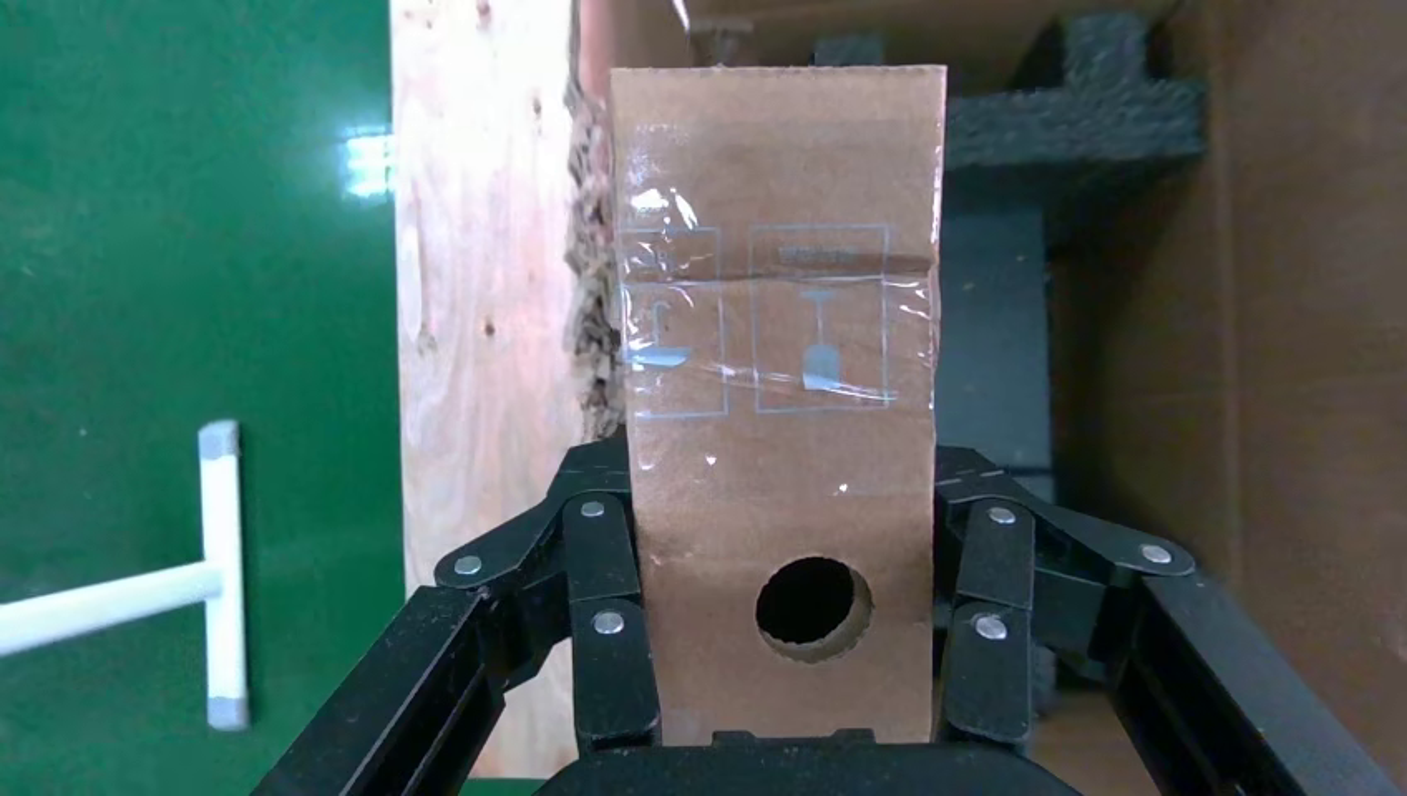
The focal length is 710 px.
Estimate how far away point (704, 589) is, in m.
0.126
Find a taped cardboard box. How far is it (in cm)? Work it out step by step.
Location: (749, 468)
Edges: (630, 407), (932, 405)
Apparent size = √((932 - 630)² + (407 - 405)²) = 302 px
Physical size ≈ 5.1 cm
Depth = focal length × physical size / apparent size = 710 × 5.1 / 302 = 12.0 cm
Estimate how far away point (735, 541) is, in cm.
12.4
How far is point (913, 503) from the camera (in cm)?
12.4
